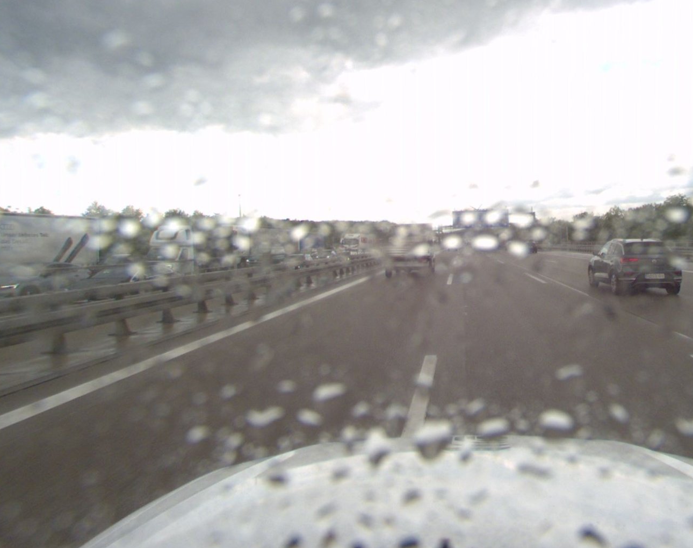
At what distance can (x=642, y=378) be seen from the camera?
5.20 metres

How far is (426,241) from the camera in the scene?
22414 mm

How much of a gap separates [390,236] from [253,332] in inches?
535

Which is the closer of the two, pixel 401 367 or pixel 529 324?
pixel 401 367

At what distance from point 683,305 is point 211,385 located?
394 inches

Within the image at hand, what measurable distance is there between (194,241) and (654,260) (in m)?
26.6

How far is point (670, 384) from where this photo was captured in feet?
15.7

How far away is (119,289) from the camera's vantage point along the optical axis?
9.46 meters

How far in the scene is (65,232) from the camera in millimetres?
35147

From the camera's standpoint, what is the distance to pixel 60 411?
5801 mm

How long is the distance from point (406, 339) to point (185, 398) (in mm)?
3546

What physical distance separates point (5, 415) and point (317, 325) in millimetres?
5331

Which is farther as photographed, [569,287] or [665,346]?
[569,287]

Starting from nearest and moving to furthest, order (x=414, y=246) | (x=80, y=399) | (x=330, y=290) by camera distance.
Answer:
(x=80, y=399)
(x=330, y=290)
(x=414, y=246)

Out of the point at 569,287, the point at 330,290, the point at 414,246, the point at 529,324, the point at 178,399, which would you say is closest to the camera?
the point at 178,399

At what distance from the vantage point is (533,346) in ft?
23.4

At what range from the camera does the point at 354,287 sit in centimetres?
1830

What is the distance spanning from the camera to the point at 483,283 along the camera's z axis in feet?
59.1

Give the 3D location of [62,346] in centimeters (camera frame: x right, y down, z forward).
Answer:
(-376, 96, 832)

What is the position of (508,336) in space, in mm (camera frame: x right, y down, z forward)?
(2550, 977, 7809)

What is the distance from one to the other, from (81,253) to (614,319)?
3450 centimetres

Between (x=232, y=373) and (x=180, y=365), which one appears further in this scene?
(x=180, y=365)

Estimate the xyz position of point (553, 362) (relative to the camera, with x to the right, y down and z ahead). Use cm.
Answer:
(256, 108, 609)
